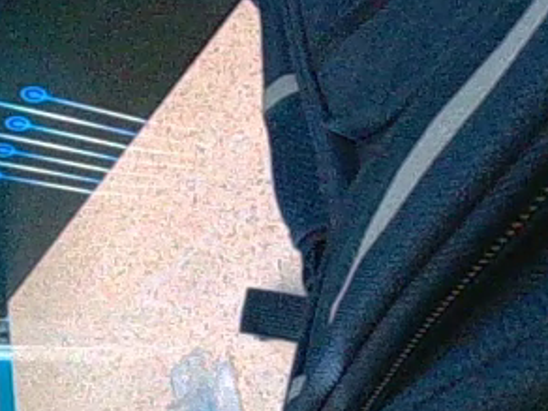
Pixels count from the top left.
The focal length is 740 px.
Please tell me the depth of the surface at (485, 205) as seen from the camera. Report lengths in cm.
That's 8.2 cm.

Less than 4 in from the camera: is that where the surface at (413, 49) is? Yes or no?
No.

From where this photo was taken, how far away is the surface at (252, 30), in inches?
About 18.5 in.

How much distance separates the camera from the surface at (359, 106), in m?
It's about 0.291 m away.

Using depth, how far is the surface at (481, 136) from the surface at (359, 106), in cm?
About 21.2 cm.

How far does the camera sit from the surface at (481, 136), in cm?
Roughly 8.1 cm from the viewpoint.

